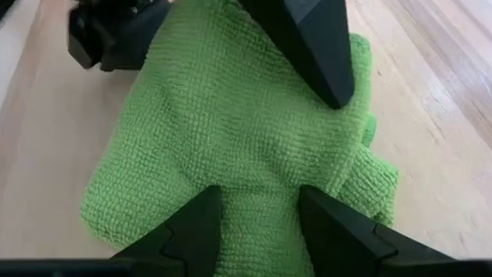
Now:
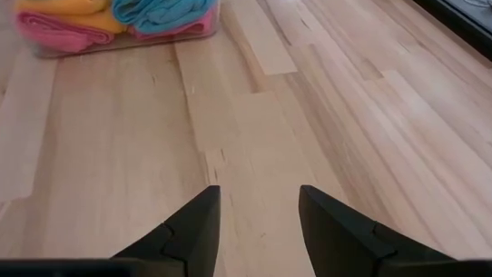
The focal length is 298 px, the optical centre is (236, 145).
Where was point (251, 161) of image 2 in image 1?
hidden
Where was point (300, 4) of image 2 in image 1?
out of view
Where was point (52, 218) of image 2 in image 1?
[12, 175]
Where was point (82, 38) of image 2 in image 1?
out of view
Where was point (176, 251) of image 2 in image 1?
on the gripper
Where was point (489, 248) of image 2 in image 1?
out of view
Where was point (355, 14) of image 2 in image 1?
out of view
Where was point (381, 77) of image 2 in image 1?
out of view
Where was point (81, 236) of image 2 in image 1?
[52, 206]
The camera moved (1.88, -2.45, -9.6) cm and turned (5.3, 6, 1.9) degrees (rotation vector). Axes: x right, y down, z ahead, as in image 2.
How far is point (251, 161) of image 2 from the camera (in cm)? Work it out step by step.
Match in image 1: hidden, so can't triangulate
Depth ~ 26.3 cm
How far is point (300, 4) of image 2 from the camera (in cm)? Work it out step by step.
Match in image 1: out of view, so can't triangulate
Depth ~ 44.6 cm
